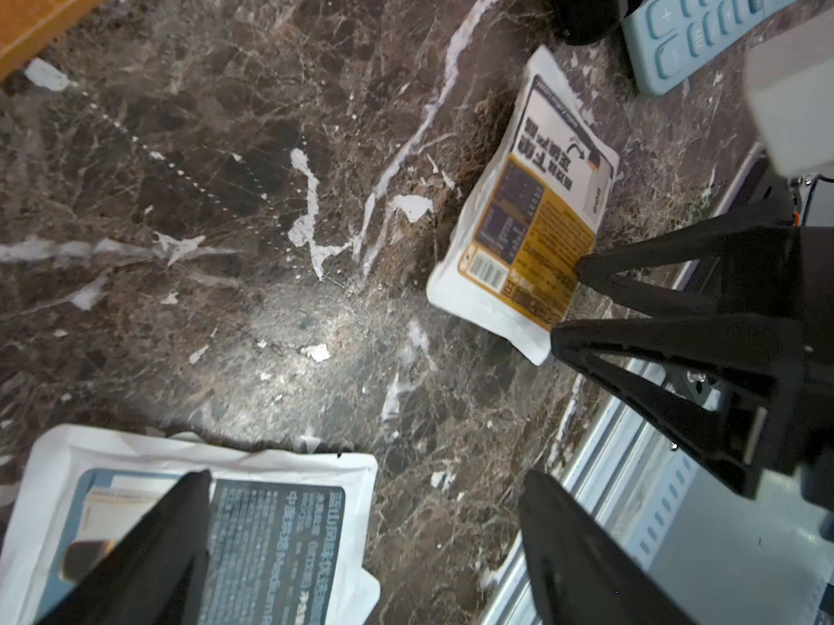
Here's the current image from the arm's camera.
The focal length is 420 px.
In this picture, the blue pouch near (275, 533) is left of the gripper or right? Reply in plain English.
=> The blue pouch near (275, 533)? left.
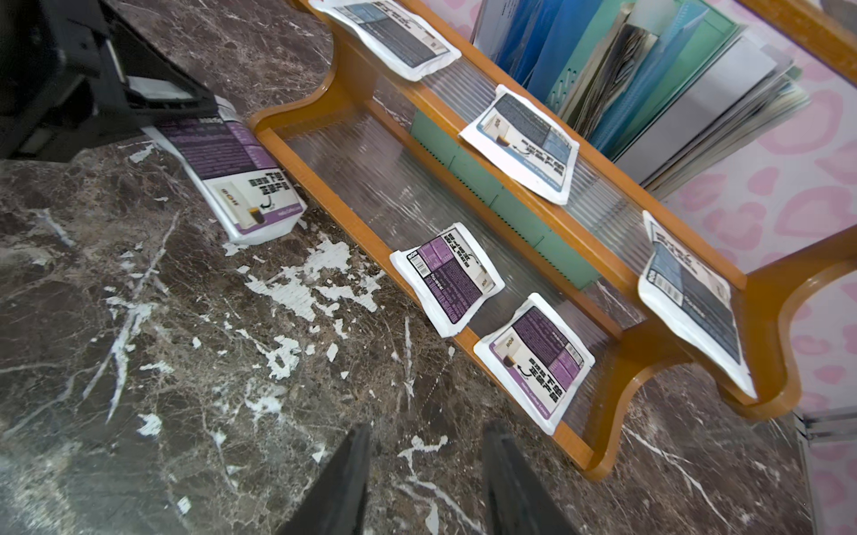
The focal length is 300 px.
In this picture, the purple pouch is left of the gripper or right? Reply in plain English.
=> The purple pouch? left.
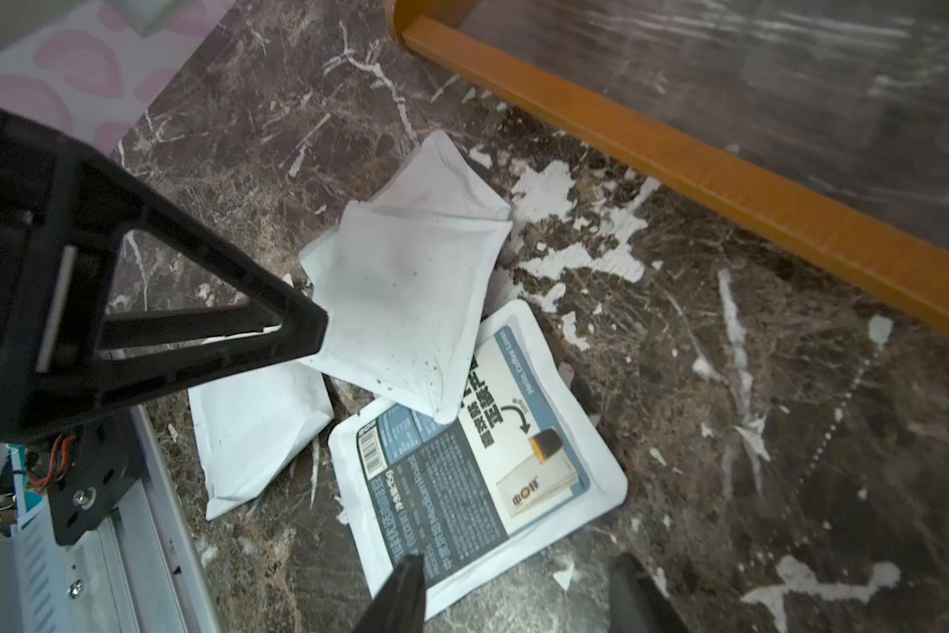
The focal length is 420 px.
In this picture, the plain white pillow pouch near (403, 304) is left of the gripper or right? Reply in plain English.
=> The plain white pillow pouch near (403, 304)? left.
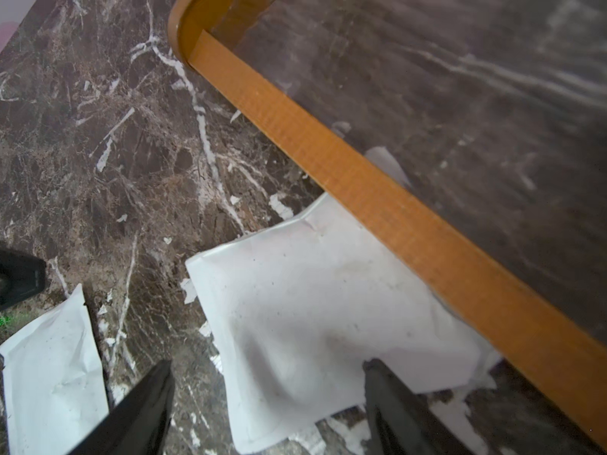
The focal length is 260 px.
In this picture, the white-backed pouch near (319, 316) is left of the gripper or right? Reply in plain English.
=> The white-backed pouch near (319, 316)? right.
